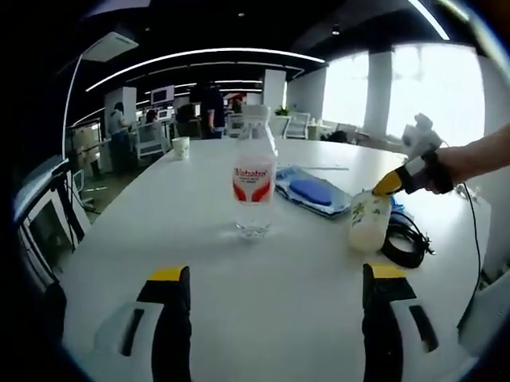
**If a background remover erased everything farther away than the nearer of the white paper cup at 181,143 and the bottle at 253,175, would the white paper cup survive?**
No

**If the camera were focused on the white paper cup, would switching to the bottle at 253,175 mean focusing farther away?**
No

